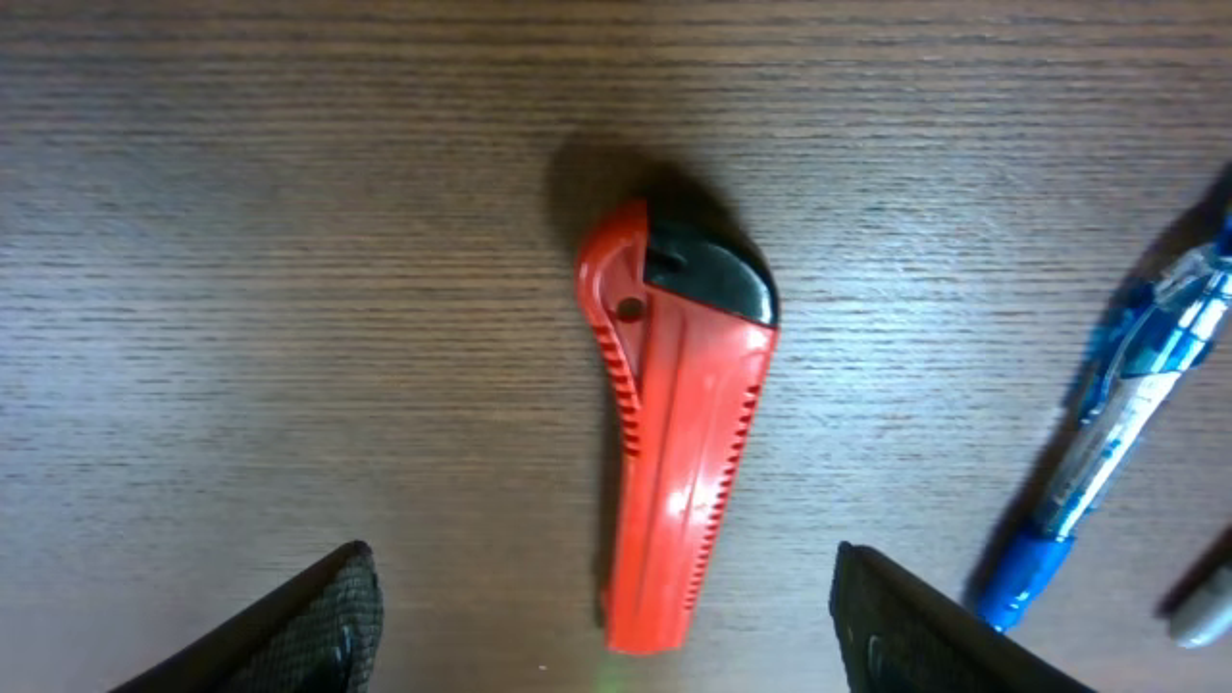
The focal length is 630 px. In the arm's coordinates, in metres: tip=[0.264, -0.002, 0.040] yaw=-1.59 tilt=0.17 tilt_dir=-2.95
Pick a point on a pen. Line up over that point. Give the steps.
Pen: at (1161, 339)
Spot straight below the gripper: (603, 370)
Gap right in the picture ≈ 0.114 m
Gap up in the picture ≈ 0.012 m
Picture right, in the arm's axes = (cos(yaw), sin(yaw)) = (cos(-1.59), sin(-1.59)) = (-0.019, -1.000)
Picture up, in the arm's axes = (-sin(yaw), cos(yaw)) = (1.000, -0.019)
Move = gap right × picture right + gap up × picture up = 0.114 × (-0.019, -1.000) + 0.012 × (1.000, -0.019) = (0.010, -0.114) m
New position = tip + move = (0.264, -0.002) + (0.010, -0.114) = (0.274, -0.116) m
Length of the move = √(0.010² + (-0.114)²) = 0.114 m
Lined up before moving (within 0.02 m)? 0.114 ≥ 0.02, so no
